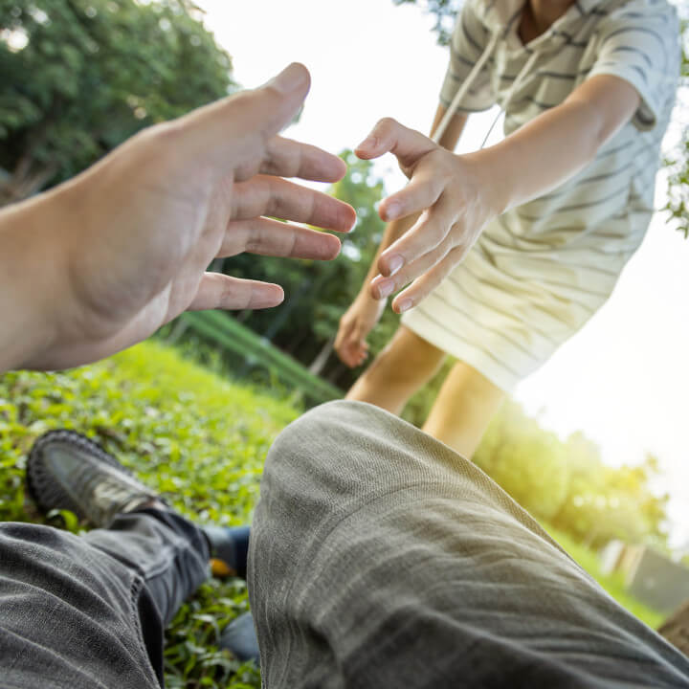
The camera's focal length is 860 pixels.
[request] Measured from the camera, is the surface at (99,262) farther than the hiking boot at pixel (81,478)?
[reply] No.
[request] From where the camera is, is the surface at (102,485) the more distant one compared to the surface at (246,140)?
[reply] Yes.
[request] In this photo, does the surface at (470,294) lie less than 0.84 m from the point the shot was taken from?
[reply] No.
